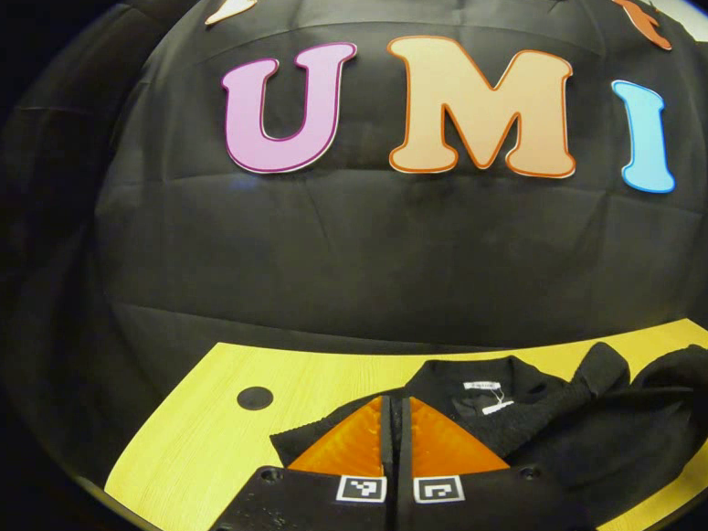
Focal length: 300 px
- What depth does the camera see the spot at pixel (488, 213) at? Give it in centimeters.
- approx. 42.5 cm
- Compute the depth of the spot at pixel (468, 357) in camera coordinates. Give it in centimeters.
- approx. 42.9 cm
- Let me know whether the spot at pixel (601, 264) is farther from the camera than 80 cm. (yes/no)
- no
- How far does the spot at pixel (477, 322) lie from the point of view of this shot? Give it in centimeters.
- approx. 48.2 cm
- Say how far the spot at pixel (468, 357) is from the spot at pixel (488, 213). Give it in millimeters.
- approx. 274 mm
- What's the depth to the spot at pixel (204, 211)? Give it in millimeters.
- approx. 506 mm
